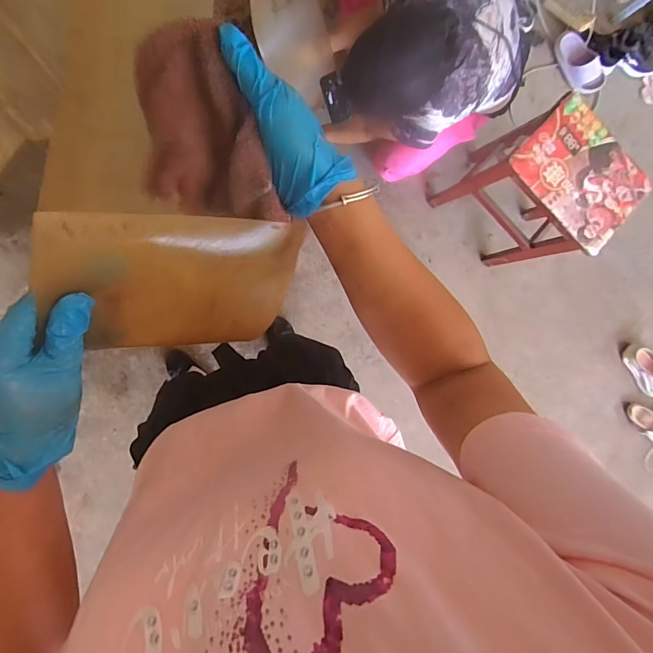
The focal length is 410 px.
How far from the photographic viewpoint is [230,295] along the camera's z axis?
32.6cm

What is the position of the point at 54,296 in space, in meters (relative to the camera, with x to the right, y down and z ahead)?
(-0.168, -0.019, 0.233)

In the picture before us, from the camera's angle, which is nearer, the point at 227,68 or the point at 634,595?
the point at 634,595

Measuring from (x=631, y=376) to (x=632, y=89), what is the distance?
3.938 feet

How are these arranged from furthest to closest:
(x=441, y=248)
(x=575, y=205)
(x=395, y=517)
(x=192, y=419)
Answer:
(x=441, y=248) > (x=575, y=205) > (x=192, y=419) > (x=395, y=517)

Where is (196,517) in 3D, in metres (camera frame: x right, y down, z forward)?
(-0.089, 0.126, 0.274)

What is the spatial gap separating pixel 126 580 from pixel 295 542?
10.9 centimetres

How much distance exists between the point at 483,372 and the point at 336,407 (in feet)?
0.557

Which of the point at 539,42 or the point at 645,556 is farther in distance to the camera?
the point at 539,42

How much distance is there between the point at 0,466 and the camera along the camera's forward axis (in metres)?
0.246

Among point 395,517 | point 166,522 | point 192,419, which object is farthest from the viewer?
point 192,419

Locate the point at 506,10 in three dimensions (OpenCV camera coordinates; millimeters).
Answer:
(396, -709, 900)

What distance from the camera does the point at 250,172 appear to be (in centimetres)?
28.4

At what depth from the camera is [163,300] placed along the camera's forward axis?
289 mm

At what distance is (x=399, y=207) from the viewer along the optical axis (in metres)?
1.556

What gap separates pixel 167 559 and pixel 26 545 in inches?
4.60

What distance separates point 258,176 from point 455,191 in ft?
4.245

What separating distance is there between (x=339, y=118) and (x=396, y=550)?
2.970 ft

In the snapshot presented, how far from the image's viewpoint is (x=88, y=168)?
17.89 inches

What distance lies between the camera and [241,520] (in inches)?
10.14

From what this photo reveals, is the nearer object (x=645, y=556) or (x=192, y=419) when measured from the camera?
(x=645, y=556)

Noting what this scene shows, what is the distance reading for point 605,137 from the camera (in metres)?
1.166

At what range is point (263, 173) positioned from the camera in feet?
0.944
